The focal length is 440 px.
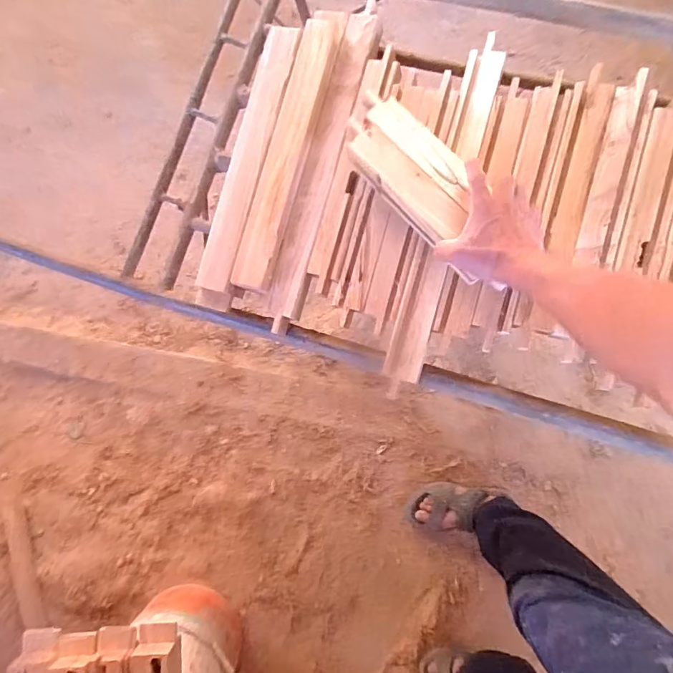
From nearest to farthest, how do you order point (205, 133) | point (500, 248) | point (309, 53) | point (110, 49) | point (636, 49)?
point (500, 248), point (309, 53), point (205, 133), point (636, 49), point (110, 49)

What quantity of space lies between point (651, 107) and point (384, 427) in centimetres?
86.1

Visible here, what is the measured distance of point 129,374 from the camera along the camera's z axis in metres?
1.258

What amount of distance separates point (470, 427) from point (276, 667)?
80.0cm

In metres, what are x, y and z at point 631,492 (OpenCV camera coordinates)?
(0.740, 0.392, 1.114)

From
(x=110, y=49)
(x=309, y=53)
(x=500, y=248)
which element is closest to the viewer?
(x=500, y=248)

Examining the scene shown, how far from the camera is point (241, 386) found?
1.226 meters

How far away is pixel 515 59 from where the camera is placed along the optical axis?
1.167 m

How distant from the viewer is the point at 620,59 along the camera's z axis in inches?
45.63

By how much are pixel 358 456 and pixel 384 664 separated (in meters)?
0.530

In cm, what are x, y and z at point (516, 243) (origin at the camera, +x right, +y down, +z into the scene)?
(19.7, -10.1, 48.5)

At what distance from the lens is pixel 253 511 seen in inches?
44.97

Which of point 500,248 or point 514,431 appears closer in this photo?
point 500,248

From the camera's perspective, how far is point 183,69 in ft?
4.058

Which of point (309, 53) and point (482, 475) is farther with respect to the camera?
point (482, 475)

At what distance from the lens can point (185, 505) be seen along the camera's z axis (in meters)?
1.206

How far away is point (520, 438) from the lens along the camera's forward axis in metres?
1.170

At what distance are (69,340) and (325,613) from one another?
3.303 feet

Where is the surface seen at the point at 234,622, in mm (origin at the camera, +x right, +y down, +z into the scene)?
(-259, 726, 1129)

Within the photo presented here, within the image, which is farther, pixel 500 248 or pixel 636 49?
pixel 636 49

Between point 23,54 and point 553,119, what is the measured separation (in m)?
1.450

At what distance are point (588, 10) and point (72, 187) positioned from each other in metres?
1.322

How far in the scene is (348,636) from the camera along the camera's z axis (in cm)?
115.2
